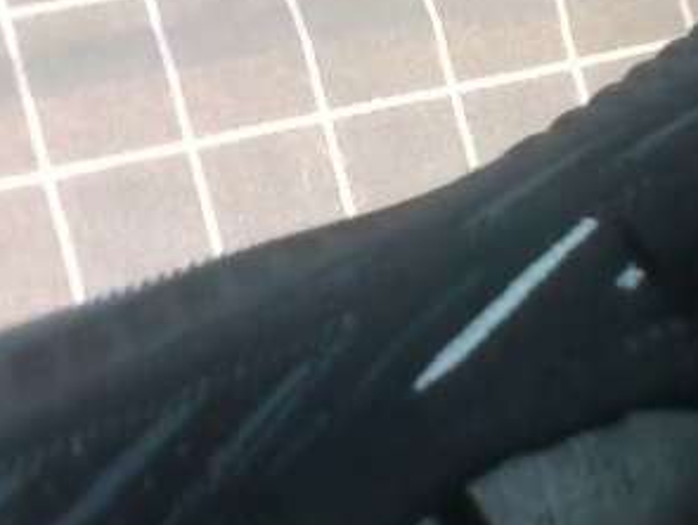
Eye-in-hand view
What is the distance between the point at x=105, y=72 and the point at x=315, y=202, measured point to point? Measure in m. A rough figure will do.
0.07 meters or so.
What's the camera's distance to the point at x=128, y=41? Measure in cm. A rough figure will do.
Its depth is about 41 centimeters.
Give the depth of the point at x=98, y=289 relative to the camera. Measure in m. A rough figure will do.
Maybe 0.40 meters.
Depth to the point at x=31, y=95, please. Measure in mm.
Around 405 millimeters.
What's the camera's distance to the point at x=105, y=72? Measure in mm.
408 millimeters or so.
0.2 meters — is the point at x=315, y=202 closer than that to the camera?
No
